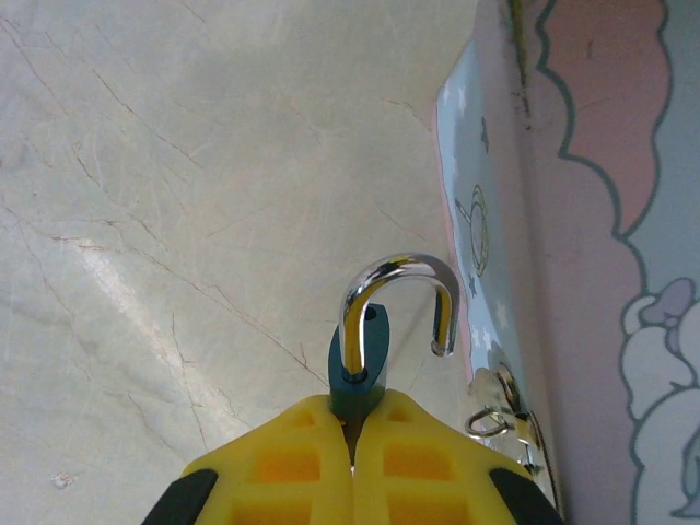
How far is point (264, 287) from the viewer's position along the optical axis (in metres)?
0.135

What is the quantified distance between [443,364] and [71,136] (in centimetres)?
13.7

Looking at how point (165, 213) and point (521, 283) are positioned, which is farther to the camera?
point (165, 213)

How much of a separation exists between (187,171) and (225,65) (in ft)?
0.111

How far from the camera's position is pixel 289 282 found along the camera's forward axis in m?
0.135

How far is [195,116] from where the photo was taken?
0.130 metres

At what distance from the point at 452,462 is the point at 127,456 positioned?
0.122 meters

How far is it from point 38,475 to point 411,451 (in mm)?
142

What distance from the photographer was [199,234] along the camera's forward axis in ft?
0.440

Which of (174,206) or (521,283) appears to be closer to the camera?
(521,283)

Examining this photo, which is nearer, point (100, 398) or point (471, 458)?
point (471, 458)

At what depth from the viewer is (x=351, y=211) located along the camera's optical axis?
0.132 m

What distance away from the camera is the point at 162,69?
12.9 cm

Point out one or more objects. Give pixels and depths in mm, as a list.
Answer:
- padlock (366,354): 87 mm
- chrome shackle (396,268): 83 mm

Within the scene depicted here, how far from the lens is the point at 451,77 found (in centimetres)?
12.0

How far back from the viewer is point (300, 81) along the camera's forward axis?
128 mm

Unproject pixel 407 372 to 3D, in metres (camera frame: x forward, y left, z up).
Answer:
(0.137, -0.020, -0.035)

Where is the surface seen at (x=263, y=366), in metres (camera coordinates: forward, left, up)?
(0.138, 0.026, -0.033)
